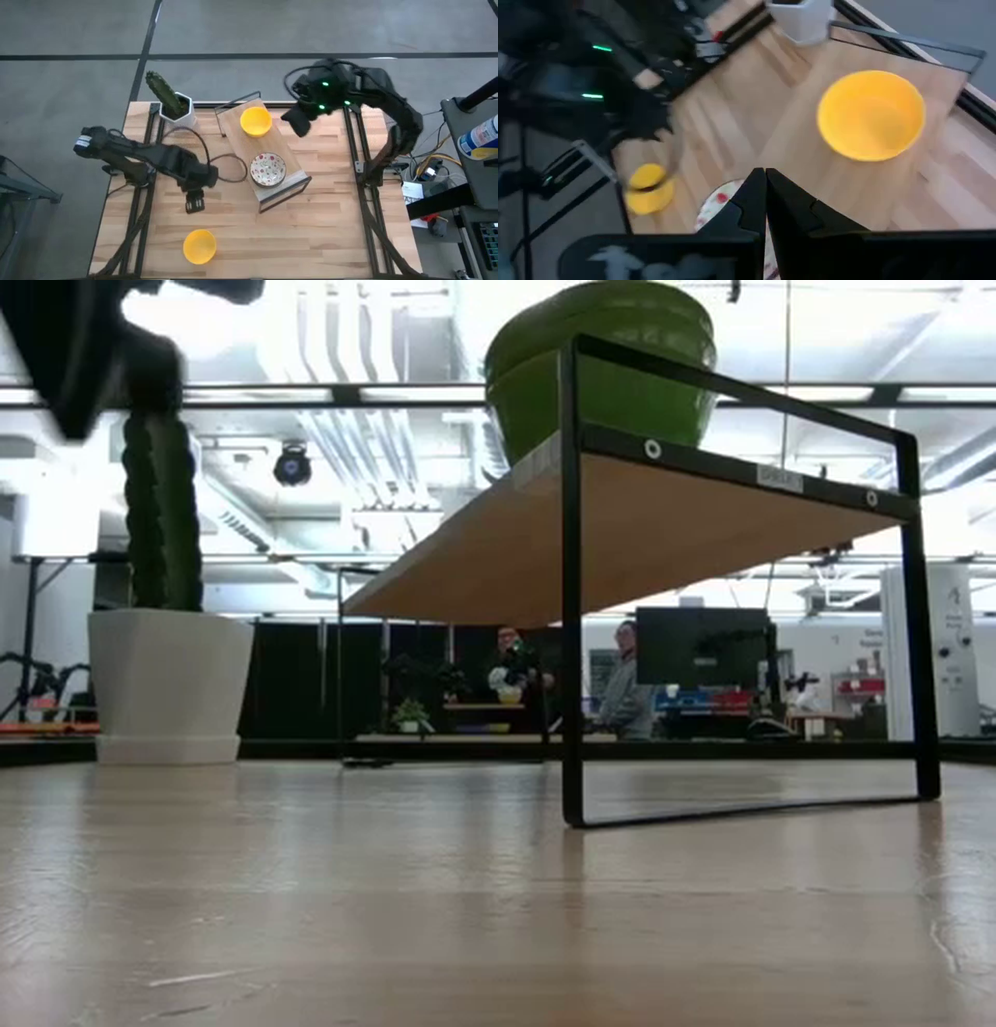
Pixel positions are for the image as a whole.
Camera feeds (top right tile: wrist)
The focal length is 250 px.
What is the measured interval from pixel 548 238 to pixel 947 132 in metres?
2.587

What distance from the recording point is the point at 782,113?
576mm

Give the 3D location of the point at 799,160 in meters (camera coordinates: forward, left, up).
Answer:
(0.378, -0.079, -0.032)

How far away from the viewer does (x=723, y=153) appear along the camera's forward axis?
60.1 centimetres

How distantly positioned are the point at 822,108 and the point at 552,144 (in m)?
2.767

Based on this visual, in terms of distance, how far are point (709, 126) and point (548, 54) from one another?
1.340 feet

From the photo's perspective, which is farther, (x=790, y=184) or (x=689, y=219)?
(x=689, y=219)

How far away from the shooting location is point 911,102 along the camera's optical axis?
0.958 ft

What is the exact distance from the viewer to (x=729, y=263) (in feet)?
0.117

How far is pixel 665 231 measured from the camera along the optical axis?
0.593 metres

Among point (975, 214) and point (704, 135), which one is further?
point (704, 135)

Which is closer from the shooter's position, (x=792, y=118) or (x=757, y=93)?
(x=792, y=118)

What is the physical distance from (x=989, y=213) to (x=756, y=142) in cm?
41.3

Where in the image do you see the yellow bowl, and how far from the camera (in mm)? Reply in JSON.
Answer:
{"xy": [873, 115], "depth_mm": 330}

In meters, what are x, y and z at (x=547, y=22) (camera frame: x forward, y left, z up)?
(0.260, 0.205, 0.121)

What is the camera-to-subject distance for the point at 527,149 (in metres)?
2.466

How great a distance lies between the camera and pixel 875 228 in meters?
0.312

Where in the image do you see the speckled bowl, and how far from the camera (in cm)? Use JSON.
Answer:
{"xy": [718, 201], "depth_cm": 32.1}

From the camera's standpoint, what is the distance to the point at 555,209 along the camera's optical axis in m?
2.058
